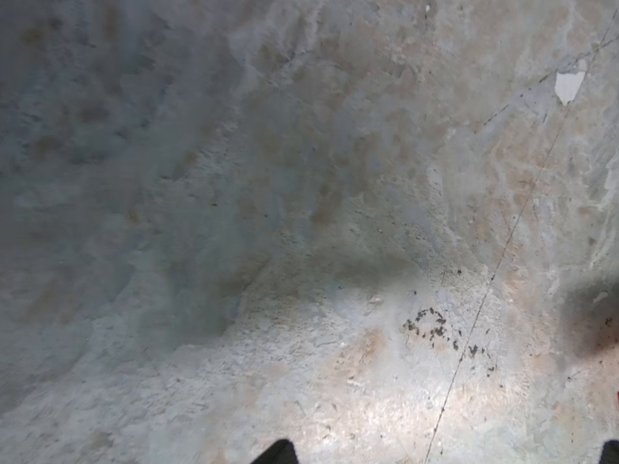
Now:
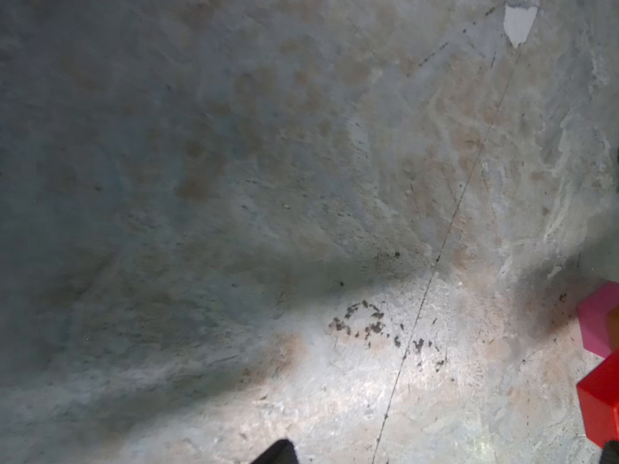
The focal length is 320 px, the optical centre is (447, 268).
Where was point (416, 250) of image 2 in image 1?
[474, 269]
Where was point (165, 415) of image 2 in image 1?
[286, 380]
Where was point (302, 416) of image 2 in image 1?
[377, 397]
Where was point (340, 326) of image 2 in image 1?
[411, 327]
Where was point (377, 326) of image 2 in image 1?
[440, 330]
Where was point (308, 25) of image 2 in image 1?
[404, 101]
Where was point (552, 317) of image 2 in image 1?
[598, 340]
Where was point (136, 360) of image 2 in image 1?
[273, 336]
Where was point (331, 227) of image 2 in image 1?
[410, 247]
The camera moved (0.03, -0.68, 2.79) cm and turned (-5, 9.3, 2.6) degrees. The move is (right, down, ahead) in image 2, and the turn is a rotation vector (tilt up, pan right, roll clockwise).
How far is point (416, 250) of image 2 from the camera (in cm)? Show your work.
Match in image 1: (474, 269)
Lens distortion: small
With the camera's turn undone = (474, 269) rotated by (5, -9.3, -2.6) degrees = (421, 241)
Shift in y = 241 − 250 = -9 px, too small to triangulate
Depth ≈ 13.7 cm
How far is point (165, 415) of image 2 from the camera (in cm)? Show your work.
Match in image 1: (286, 380)
Lens distortion: small, but non-square pixels can throw off triangulation
Depth ≈ 10.4 cm
